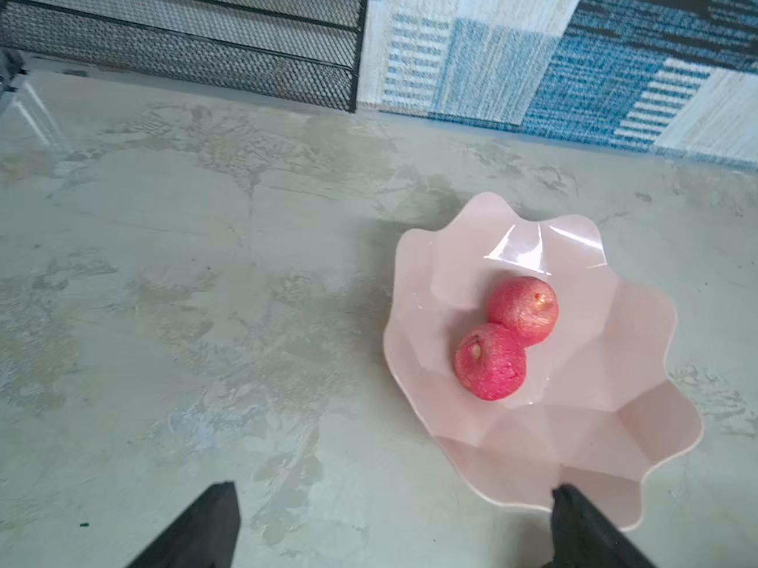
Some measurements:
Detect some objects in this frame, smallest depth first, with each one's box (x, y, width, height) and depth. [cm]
- red apple: [453, 323, 73, 78]; 29.1 cm
- red apple: [488, 276, 71, 70]; 31.7 cm
- pink scalloped bowl: [384, 193, 320, 337]; 32.4 cm

